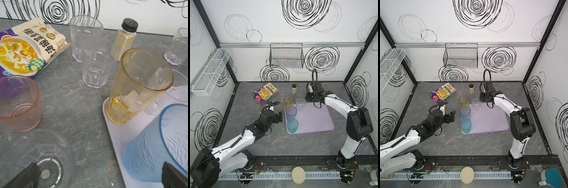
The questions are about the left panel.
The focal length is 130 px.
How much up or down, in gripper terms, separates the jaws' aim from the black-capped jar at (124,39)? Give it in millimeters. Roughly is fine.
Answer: up: 61 millimetres
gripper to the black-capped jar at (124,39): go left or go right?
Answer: right
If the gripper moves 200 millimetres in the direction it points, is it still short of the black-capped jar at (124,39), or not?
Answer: yes
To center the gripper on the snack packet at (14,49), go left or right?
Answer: left
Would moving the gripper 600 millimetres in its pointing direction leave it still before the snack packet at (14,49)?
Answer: no
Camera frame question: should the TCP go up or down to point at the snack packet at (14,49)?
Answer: up
